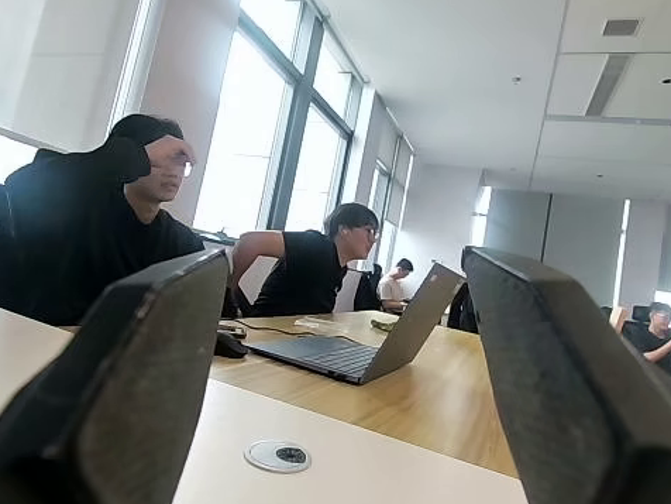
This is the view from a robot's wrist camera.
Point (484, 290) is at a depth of 9.0 cm.
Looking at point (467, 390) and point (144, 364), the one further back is point (467, 390).
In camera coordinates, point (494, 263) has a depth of 8.4 cm.
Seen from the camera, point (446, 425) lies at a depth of 54.6 cm.
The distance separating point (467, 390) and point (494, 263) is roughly 72.8 cm.
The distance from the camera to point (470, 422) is 57.3 cm.
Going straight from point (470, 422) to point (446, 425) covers 4.8 cm.
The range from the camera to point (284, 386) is 58.1 cm.
